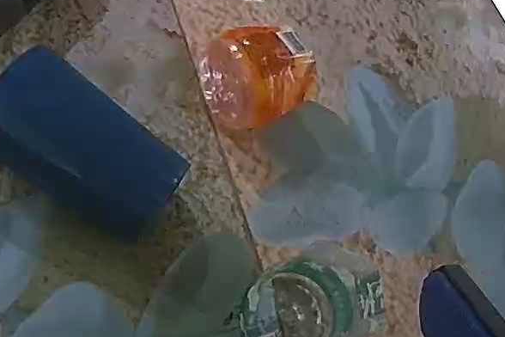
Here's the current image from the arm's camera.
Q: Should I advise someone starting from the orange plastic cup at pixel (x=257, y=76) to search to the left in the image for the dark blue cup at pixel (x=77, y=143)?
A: Yes.
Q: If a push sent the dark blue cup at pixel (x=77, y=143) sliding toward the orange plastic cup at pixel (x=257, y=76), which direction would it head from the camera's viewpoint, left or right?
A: Right.
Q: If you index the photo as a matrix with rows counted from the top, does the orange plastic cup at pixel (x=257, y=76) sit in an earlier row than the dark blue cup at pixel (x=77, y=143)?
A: Yes.
